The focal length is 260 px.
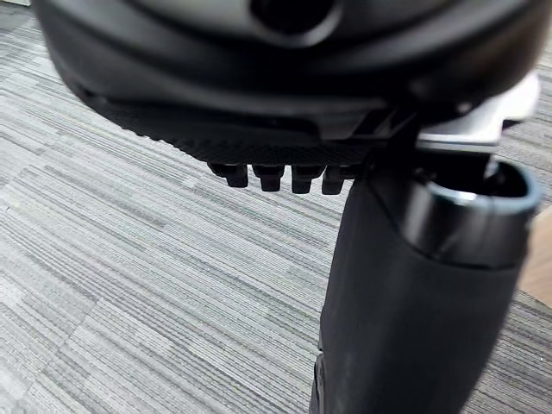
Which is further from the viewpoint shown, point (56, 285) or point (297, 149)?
point (56, 285)

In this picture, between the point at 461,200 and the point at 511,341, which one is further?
the point at 511,341

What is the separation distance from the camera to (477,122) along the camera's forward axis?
0.05 m

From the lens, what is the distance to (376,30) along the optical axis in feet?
0.13

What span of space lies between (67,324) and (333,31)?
0.71 m

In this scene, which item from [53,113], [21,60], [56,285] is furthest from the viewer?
[21,60]

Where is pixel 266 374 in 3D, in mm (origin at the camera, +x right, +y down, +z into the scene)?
(-39, 285, 475)

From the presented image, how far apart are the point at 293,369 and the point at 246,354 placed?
93 millimetres

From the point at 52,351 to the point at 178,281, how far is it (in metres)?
0.27

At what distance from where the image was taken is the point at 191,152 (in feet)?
0.23

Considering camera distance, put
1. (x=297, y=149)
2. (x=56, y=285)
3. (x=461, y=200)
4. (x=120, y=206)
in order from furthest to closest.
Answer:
(x=120, y=206) → (x=56, y=285) → (x=297, y=149) → (x=461, y=200)

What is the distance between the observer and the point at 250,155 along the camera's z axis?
0.07 metres

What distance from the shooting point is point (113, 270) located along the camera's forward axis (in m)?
0.58

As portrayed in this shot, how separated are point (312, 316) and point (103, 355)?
0.41 metres

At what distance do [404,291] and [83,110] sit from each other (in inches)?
44.05

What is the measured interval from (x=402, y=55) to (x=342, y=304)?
0.05 metres

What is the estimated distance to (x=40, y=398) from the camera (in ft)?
1.51

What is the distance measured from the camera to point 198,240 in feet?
2.00

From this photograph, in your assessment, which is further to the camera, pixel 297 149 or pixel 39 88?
pixel 39 88

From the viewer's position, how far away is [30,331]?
51.8cm

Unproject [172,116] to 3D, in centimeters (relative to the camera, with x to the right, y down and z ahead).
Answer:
(-2.2, -2.0, 5.0)

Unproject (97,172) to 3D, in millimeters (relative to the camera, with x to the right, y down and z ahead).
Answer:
(-533, -135, 720)

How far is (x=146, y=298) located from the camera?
546mm
